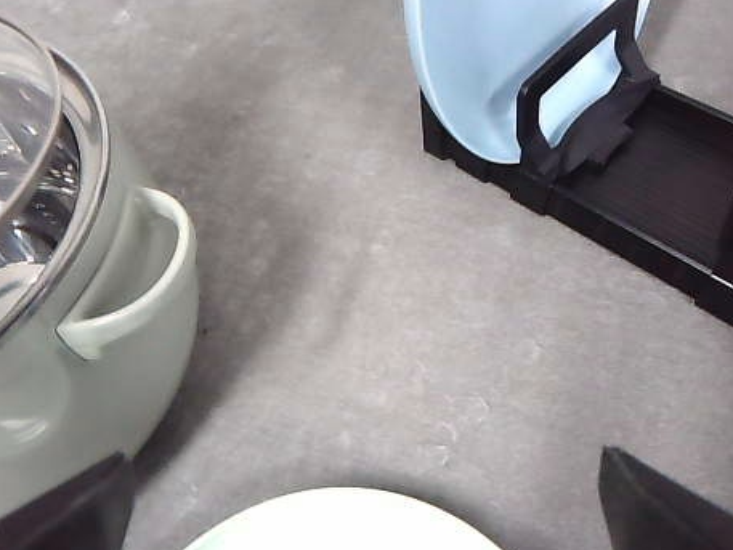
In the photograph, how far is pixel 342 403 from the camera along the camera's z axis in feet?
1.224

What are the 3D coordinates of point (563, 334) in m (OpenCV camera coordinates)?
(0.104, 0.031, 0.382)

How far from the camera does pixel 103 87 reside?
21.57 inches

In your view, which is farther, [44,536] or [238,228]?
[238,228]

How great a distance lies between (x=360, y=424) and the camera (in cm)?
36.5

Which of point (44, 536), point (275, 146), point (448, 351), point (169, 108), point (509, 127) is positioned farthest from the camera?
point (169, 108)

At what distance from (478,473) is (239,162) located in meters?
0.260

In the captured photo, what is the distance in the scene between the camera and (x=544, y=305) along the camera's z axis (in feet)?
1.290

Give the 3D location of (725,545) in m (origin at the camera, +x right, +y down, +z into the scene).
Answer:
(0.045, 0.034, 0.090)

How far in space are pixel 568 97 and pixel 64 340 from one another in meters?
0.322

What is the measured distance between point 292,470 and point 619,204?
237 millimetres

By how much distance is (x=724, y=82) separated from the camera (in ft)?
1.559

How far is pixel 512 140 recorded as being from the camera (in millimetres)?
417

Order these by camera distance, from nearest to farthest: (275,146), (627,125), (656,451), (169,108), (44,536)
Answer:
(44,536)
(656,451)
(627,125)
(275,146)
(169,108)

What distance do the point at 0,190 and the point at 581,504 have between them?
0.340 m

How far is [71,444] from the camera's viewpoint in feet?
0.983

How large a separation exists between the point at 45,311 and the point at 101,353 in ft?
0.106

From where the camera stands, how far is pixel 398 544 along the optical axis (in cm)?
31.7

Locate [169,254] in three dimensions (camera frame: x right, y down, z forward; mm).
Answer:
(-86, -9, 317)

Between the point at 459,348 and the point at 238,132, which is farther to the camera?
the point at 238,132

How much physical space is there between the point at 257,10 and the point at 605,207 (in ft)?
1.067

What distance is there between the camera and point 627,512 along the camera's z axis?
0.112m

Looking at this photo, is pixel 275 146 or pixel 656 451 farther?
pixel 275 146
